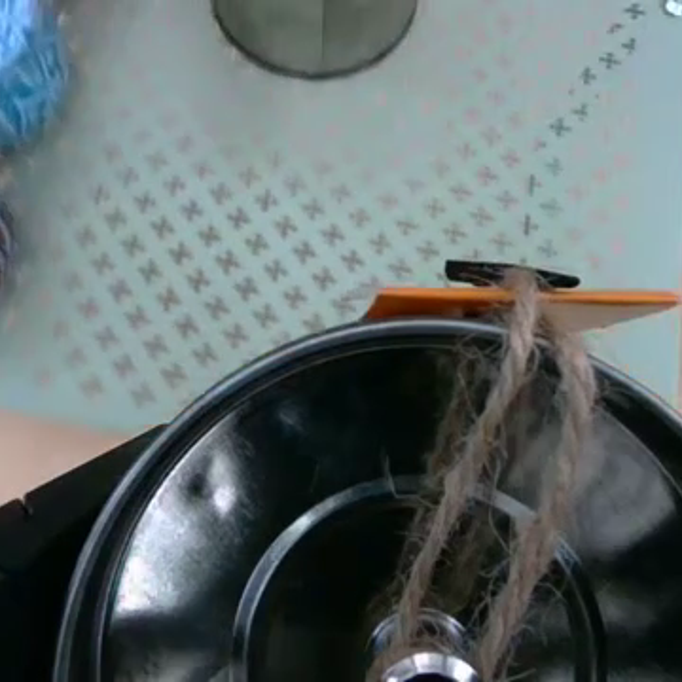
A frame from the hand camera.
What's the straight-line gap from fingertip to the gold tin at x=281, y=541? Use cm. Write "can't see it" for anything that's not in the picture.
can't see it
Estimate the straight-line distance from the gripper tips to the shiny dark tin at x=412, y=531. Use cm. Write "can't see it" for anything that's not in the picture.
3.7 centimeters.
